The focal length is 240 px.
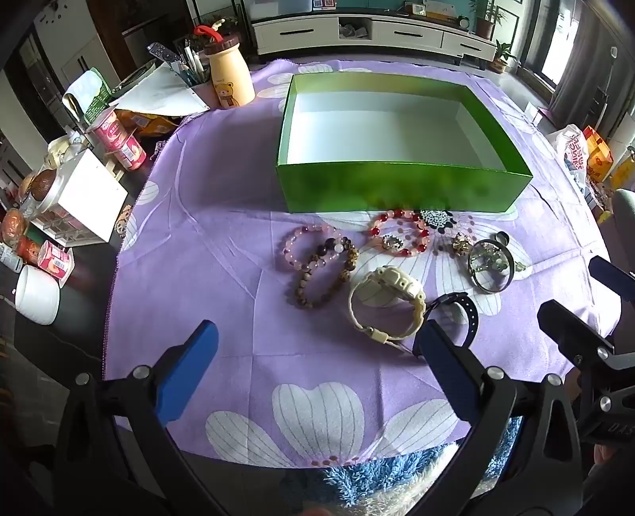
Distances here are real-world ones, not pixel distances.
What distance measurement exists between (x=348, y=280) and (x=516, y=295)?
0.194 metres

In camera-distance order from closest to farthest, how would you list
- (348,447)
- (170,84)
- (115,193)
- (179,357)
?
(179,357) → (348,447) → (115,193) → (170,84)

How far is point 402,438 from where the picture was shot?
15.5 centimetres

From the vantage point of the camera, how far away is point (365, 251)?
0.781 ft

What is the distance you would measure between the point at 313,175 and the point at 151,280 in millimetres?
220

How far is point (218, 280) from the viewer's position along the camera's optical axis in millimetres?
234

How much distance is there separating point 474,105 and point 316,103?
246 mm

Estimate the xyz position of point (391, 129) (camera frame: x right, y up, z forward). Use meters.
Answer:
(0.109, 0.181, 0.316)

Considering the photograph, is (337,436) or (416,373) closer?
(337,436)

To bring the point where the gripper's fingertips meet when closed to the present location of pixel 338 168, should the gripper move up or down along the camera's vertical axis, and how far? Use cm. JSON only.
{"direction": "up", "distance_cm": 10.5}

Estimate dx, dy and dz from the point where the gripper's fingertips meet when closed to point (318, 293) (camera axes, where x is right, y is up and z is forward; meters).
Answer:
(0.001, -0.004, 0.092)

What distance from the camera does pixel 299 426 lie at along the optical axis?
0.554 feet

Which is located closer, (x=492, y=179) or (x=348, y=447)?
(x=348, y=447)

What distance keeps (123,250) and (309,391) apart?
0.300 meters

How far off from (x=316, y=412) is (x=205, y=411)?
0.106 meters

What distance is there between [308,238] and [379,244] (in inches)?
2.84

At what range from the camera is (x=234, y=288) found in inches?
9.03

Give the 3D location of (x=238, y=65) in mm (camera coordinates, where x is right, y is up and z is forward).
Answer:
(-137, 322, 314)

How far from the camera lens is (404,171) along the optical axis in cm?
19.8

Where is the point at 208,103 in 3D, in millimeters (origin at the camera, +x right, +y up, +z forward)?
(-209, 286, 371)

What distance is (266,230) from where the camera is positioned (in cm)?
25.5

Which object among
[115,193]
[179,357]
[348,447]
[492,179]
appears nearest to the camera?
[179,357]

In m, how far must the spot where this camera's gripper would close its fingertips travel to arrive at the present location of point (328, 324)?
0.085

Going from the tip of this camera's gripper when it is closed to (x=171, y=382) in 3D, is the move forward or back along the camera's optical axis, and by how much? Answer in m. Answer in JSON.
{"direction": "back", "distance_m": 0.067}

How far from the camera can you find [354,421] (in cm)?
16.7

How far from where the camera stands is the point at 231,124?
1.158ft

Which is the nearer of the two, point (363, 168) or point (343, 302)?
point (363, 168)
